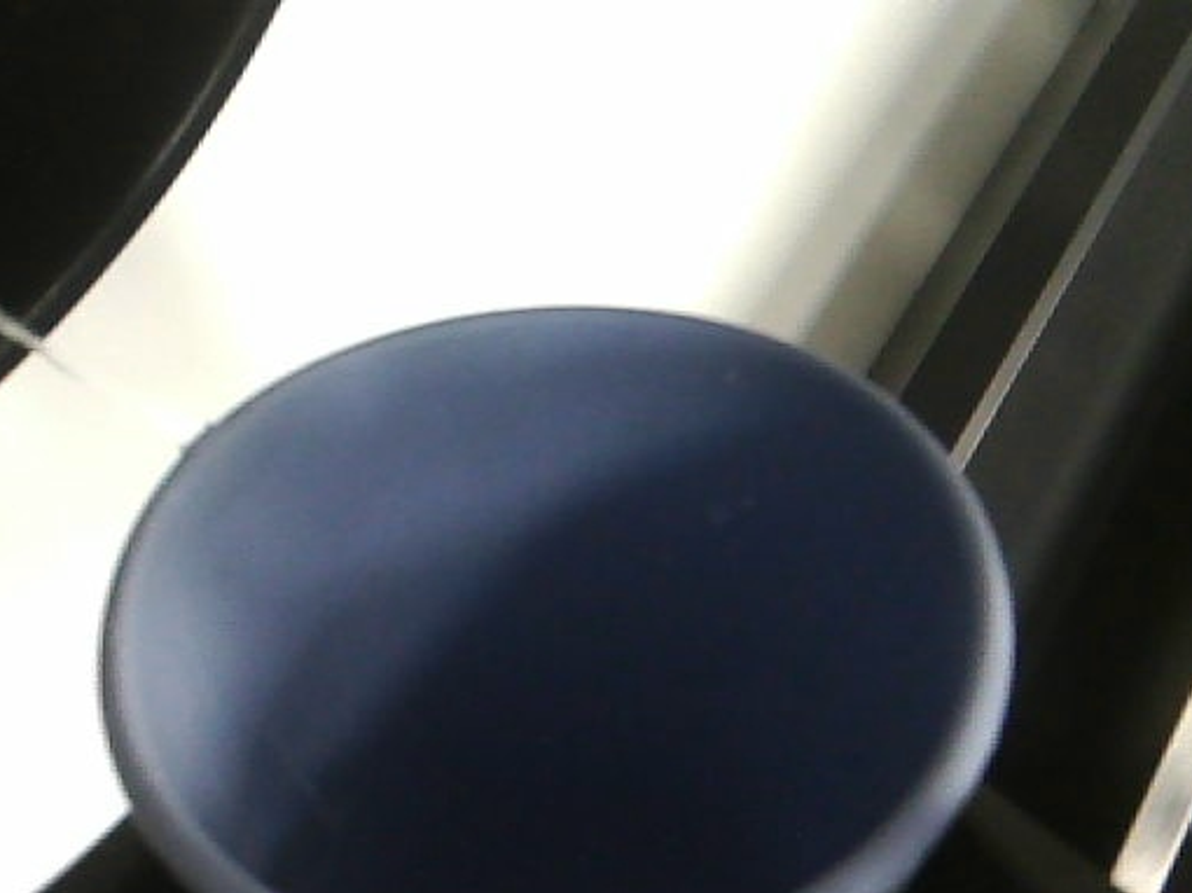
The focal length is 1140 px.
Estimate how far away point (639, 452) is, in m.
0.151
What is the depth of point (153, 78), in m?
0.187
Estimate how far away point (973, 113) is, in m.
0.451
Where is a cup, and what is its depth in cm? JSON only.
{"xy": [557, 648], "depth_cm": 16.7}
